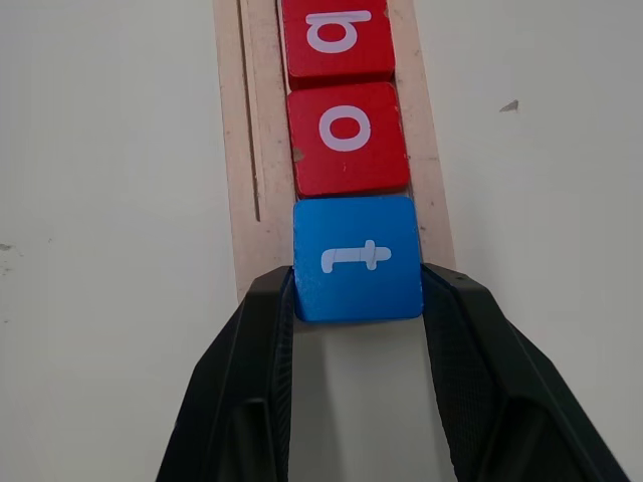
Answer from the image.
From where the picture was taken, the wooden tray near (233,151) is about 0.112 metres away.
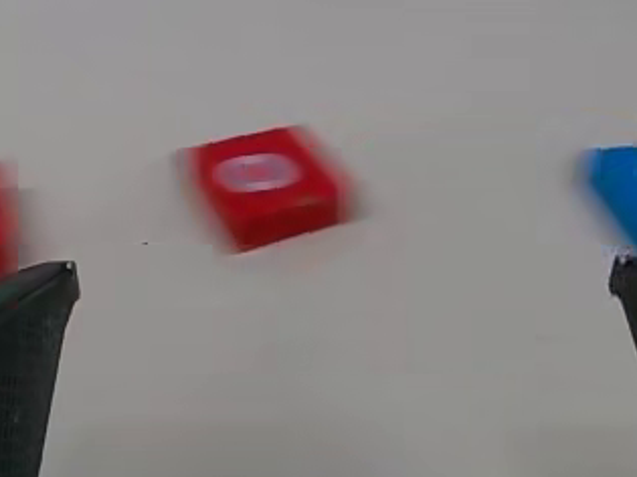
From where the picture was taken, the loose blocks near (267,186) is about 0.193 metres away.
